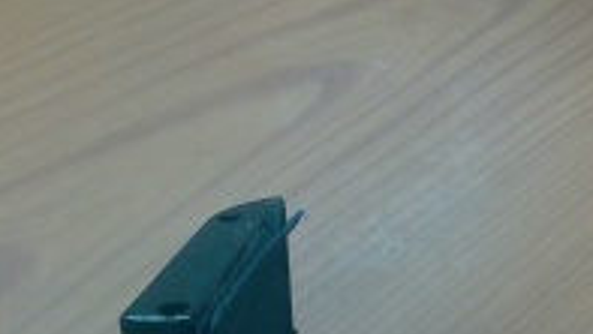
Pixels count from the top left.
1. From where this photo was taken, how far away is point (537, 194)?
Somewhere near 16.8 cm.
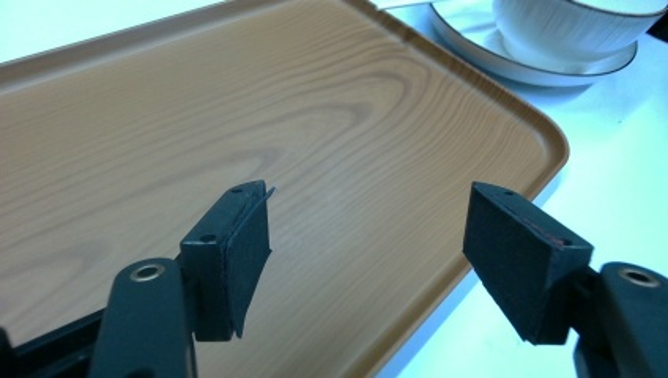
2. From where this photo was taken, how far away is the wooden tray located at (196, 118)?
Somewhere near 21.1 cm.
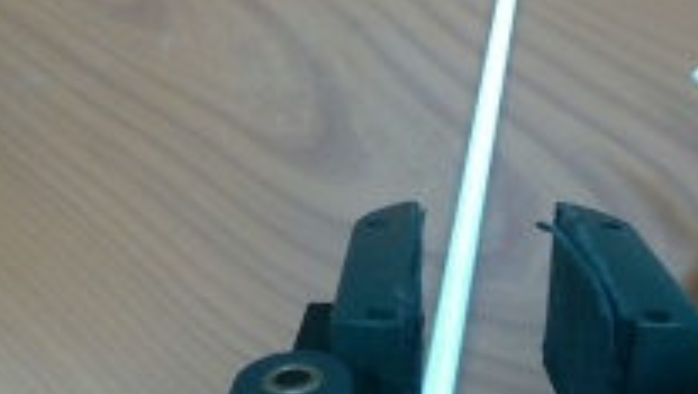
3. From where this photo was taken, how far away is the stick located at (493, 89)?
Somewhere near 19.3 cm.
